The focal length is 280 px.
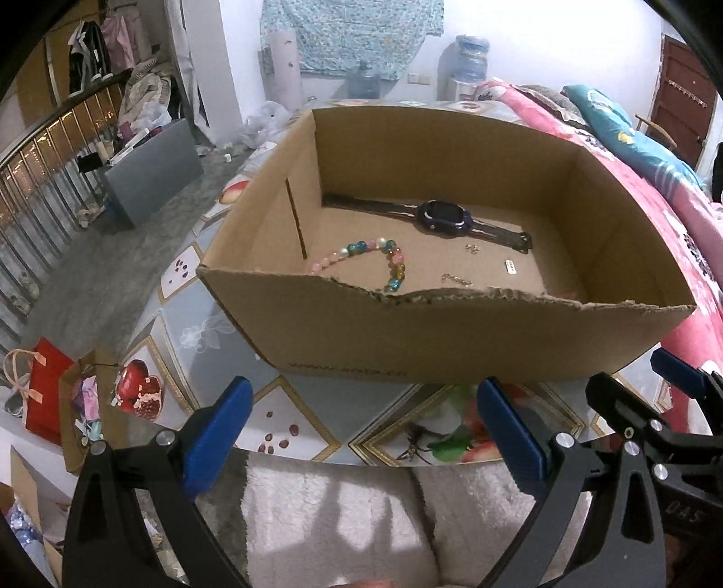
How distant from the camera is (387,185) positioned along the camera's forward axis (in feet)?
0.958

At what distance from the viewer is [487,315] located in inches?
4.09

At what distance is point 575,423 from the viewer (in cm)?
15.9

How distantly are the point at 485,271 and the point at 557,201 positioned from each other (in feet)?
0.535

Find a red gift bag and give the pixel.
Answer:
[43, 389]

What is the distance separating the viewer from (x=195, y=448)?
6.0 centimetres

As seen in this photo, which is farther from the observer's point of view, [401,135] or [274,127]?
[274,127]

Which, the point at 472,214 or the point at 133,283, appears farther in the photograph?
the point at 133,283

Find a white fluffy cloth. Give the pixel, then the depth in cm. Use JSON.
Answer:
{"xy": [335, 520], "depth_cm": 18.1}

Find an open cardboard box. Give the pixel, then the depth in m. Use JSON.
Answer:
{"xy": [452, 344], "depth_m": 0.128}

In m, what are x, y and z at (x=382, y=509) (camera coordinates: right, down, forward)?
(0.018, 0.181, 0.197)

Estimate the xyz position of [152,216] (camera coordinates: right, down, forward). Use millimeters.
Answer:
(-1180, -498, 1182)

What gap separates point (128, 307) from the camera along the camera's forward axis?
0.835m

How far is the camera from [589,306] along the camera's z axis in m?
0.090

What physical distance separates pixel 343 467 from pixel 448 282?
0.601 ft

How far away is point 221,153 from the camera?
60.46 inches

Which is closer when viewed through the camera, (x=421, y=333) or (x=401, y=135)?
(x=421, y=333)

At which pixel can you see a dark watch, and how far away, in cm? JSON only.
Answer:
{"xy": [445, 216], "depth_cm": 26.4}

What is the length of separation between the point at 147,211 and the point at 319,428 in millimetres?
1627

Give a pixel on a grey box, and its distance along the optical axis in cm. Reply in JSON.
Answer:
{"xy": [154, 172], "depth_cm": 106.2}

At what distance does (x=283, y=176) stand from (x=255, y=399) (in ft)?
0.534

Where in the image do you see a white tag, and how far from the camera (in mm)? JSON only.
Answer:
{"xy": [509, 265], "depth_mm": 244}

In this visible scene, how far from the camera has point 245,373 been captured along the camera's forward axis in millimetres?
196
